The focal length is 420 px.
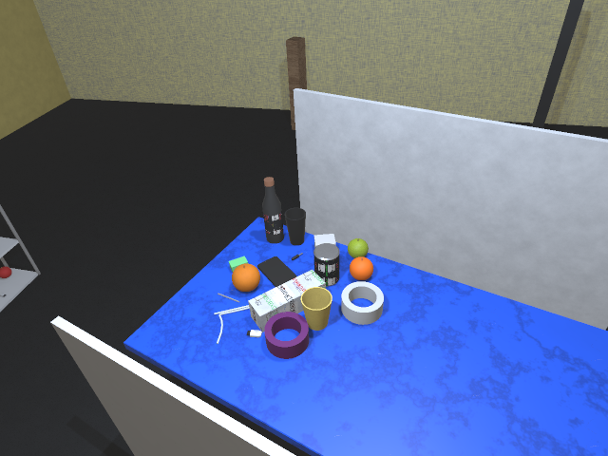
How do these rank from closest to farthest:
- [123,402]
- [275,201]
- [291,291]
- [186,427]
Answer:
[186,427]
[123,402]
[291,291]
[275,201]

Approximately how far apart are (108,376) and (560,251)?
133.4cm

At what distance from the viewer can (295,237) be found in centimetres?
137.2

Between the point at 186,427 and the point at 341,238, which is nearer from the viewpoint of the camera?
the point at 186,427

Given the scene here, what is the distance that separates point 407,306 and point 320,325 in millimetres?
254

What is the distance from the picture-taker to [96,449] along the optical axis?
150.0cm

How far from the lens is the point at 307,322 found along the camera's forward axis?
1.123 meters

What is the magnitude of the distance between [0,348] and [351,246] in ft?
5.427

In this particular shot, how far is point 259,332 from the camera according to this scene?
1.115 m

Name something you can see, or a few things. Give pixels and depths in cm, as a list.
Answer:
- phone [276, 271]: 129.7 cm
- bottle [272, 213]: 133.6 cm

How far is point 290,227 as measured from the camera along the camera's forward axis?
1.351m

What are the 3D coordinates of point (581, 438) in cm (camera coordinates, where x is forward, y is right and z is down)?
(87.6, 57.3, 43.4)

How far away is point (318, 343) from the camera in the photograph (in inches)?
42.95

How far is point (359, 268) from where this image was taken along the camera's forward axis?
1221mm

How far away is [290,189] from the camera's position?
9.118 ft

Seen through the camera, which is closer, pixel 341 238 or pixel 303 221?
pixel 303 221

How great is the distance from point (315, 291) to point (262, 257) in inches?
11.69

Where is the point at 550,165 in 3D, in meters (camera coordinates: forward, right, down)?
(1.220, 0.708, -0.179)
